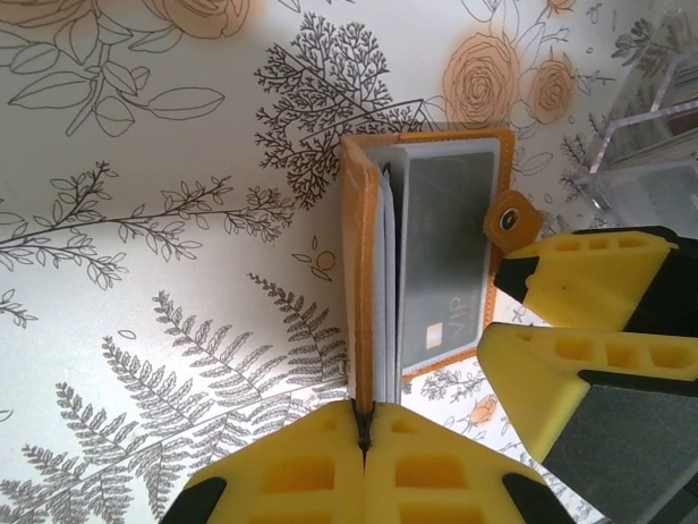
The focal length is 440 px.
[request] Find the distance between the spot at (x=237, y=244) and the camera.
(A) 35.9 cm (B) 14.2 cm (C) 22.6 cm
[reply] (B) 14.2 cm
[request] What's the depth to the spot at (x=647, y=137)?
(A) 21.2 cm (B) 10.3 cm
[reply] (A) 21.2 cm
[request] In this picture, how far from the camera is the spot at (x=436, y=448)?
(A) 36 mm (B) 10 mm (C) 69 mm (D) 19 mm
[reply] (C) 69 mm
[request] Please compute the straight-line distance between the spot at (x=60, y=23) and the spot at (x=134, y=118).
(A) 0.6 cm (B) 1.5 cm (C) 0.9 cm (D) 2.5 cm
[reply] (D) 2.5 cm
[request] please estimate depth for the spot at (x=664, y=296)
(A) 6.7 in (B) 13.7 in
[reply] (A) 6.7 in
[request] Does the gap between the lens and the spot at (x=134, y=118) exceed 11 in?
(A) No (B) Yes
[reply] (A) No
